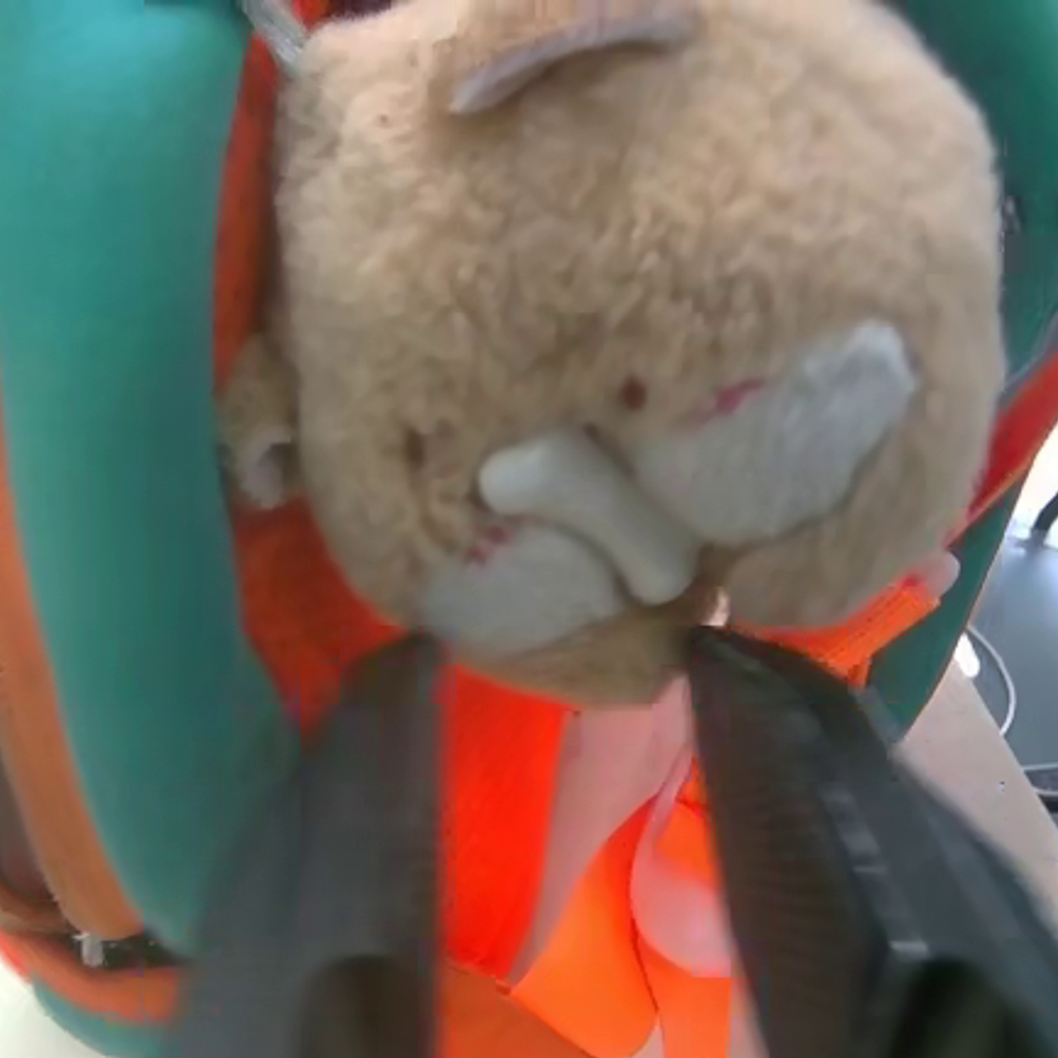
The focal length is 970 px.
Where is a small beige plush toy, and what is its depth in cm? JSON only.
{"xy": [629, 348], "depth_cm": 7.9}
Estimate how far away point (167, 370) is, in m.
0.073
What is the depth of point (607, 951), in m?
0.175
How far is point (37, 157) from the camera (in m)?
0.068
